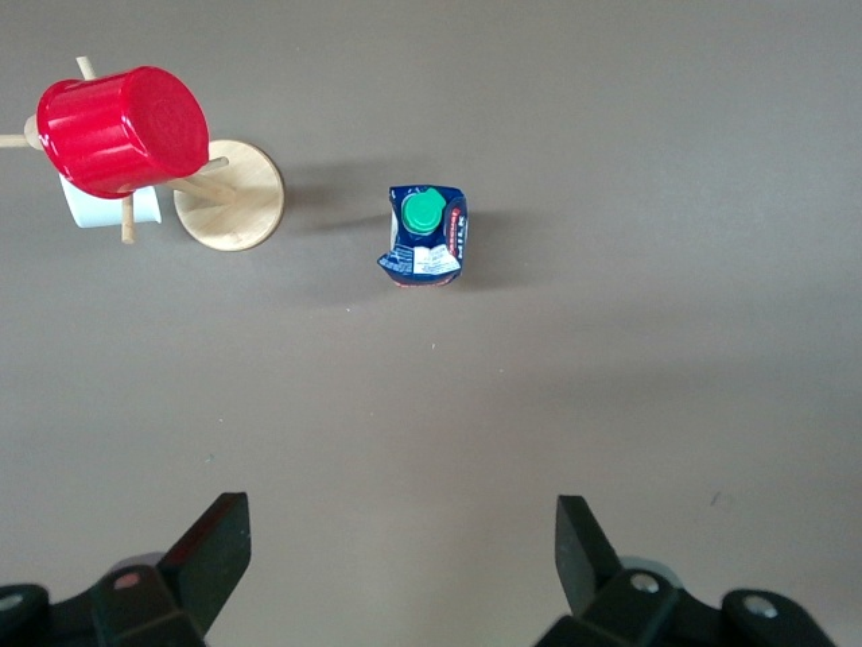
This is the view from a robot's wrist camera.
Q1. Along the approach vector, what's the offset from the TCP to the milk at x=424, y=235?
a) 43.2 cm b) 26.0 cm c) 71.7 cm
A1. b)

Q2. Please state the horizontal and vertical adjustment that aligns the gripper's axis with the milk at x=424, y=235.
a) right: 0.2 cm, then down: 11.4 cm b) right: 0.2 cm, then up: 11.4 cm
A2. b)

